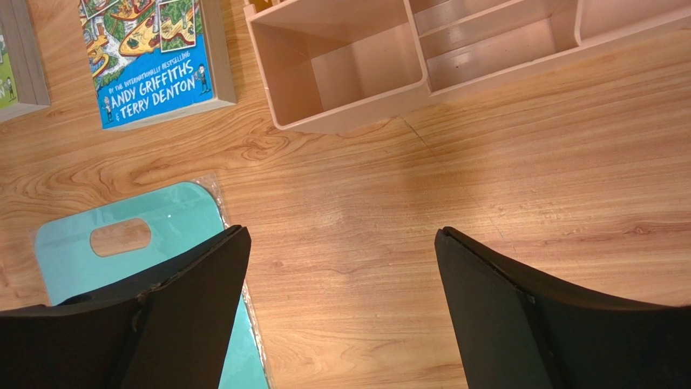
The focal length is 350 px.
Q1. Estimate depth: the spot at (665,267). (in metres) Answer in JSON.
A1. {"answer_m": 0.220}

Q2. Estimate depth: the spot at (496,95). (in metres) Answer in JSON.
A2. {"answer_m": 0.236}

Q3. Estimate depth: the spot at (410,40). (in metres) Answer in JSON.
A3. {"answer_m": 0.245}

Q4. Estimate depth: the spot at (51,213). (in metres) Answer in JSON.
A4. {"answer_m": 0.375}

